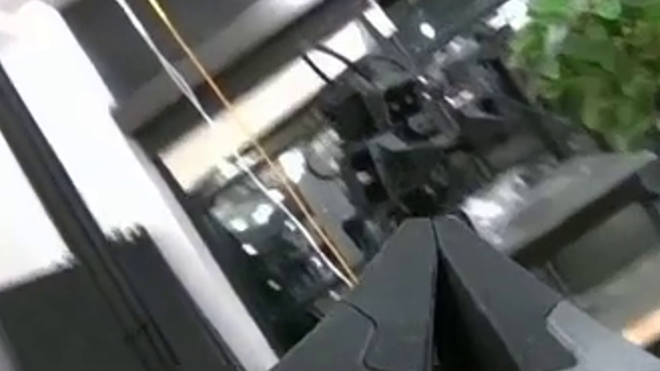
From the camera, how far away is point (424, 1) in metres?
4.11

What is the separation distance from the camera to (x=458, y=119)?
0.67m

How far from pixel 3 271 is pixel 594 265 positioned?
3.26m

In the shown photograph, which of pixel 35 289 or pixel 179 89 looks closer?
pixel 35 289

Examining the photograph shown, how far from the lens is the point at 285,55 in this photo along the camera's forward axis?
4159mm

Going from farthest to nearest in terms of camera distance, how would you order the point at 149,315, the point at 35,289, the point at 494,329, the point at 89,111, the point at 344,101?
the point at 89,111
the point at 35,289
the point at 149,315
the point at 344,101
the point at 494,329

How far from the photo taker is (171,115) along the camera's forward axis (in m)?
4.27

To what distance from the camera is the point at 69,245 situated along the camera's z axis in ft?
2.71

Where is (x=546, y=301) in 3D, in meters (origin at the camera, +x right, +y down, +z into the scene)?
(0.025, 0.013, 0.074)

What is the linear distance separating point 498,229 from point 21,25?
3798 millimetres

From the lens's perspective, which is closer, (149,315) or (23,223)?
(149,315)

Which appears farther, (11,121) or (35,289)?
(35,289)

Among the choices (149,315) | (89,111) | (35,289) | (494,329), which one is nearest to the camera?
(494,329)

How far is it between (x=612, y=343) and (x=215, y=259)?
4.23 m

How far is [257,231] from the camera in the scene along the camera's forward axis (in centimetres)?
427.9

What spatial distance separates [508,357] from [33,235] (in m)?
3.94

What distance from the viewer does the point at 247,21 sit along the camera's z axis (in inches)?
160.61

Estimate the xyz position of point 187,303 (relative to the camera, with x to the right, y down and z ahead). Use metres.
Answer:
(-0.795, 0.661, 3.795)

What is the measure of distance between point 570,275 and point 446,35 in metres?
1.68

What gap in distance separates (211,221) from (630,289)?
100.84 inches

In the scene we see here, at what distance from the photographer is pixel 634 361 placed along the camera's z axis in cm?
6.0

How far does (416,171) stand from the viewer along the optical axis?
633mm

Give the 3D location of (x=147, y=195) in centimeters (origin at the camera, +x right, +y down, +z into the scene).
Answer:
(-111.2, 5.4, 409.1)
